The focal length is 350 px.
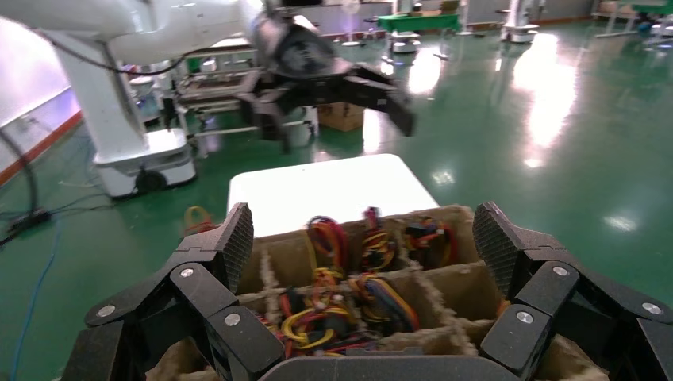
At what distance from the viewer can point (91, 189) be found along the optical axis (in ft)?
8.170

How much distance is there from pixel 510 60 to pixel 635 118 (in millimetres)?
2333

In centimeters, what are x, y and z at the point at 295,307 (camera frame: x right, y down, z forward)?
(-4.9, 12.7, 38.8)

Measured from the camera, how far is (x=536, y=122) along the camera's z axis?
10.866 feet

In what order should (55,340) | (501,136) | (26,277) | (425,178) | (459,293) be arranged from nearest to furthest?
(459,293)
(55,340)
(26,277)
(425,178)
(501,136)

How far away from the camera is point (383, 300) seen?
0.363 meters

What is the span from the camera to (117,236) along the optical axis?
2.047 metres

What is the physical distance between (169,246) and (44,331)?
0.635 meters

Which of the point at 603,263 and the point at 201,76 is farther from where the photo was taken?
the point at 201,76

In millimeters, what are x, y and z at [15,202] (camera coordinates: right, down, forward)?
(-2278, 62, 2410)

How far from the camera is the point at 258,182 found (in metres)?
1.100

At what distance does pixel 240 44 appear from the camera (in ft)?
9.080

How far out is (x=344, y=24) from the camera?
22.651 ft

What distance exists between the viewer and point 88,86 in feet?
6.384

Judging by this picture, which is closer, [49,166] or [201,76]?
[49,166]

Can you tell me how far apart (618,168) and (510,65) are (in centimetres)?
299.3

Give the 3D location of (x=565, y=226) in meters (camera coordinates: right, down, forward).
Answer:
(1.344, 0.194, 2.044)

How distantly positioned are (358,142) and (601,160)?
6.316 feet

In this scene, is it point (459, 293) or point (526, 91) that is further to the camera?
point (526, 91)

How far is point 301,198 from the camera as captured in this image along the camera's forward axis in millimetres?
1014

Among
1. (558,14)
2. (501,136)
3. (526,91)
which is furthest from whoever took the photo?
(558,14)

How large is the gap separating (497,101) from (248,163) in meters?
2.790

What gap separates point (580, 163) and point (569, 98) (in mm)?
1615
